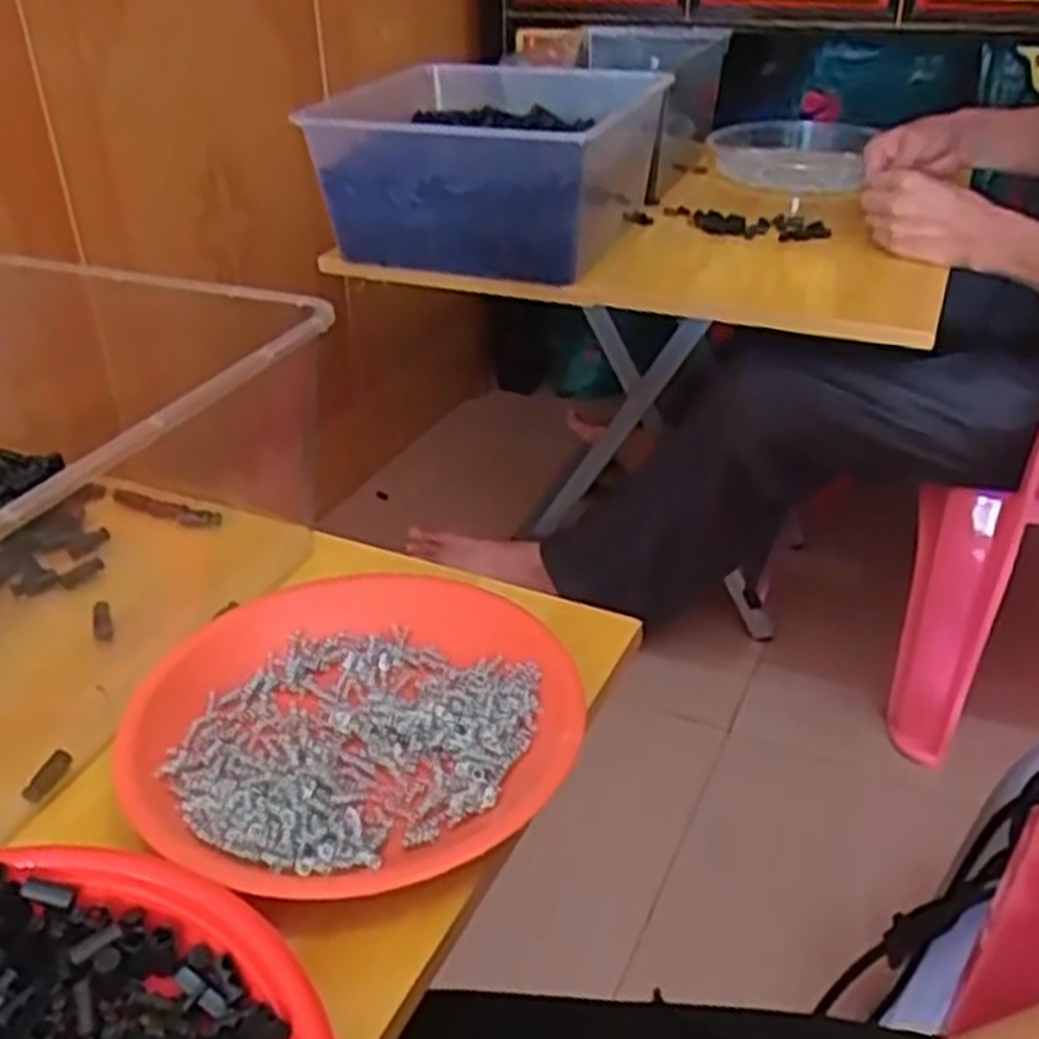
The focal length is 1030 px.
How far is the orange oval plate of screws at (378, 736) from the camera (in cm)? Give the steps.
Edges: (115, 739), (582, 736)
Real size ~ 20.7 cm
Apparent size = sqrt((582 - 115)**2 + (739 - 736)**2) = 467 px
Distance = focal length * real size / apparent size = 1030 * 20.7 / 467 = 45.7 cm
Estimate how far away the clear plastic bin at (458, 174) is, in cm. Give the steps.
Edges: (291, 114), (658, 131)
Real size ~ 37.6 cm
Apparent size = sqrt((658 - 291)**2 + (131 - 114)**2) = 367 px
Distance = focal length * real size / apparent size = 1030 * 37.6 / 367 = 105.5 cm
